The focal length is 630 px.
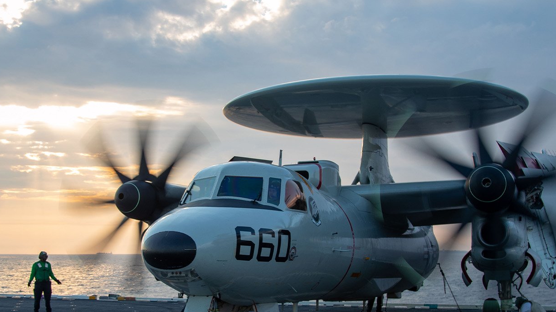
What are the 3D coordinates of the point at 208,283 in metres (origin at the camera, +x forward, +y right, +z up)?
(9.61, -1.07, -1.96)

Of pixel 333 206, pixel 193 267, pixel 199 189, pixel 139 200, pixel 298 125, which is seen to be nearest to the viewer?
pixel 193 267

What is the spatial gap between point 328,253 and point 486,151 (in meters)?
6.21

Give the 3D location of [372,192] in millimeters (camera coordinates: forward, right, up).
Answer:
(16380, 2438, -939)

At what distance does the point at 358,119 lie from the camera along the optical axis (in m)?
20.4

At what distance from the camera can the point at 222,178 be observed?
11.3 meters

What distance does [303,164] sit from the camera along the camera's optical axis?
15237 mm

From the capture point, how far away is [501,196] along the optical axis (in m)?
14.2

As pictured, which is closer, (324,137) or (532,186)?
(532,186)

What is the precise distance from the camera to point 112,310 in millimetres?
23071

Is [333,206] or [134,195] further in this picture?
[134,195]

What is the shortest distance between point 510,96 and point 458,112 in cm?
199

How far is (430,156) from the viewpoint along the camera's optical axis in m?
17.7

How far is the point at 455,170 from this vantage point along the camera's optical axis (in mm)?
17397

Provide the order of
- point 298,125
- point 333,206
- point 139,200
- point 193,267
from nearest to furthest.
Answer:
point 193,267, point 333,206, point 139,200, point 298,125

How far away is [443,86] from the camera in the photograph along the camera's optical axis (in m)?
16.6

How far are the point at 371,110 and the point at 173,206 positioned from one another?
653cm

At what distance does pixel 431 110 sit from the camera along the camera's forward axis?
1930cm

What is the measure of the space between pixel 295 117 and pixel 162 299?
12268 millimetres

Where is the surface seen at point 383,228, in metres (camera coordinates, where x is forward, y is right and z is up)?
(16.50, 2.73, -1.88)

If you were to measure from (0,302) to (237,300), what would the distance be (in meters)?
19.1

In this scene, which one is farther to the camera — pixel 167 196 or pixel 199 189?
pixel 167 196

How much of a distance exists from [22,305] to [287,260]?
55.9 feet
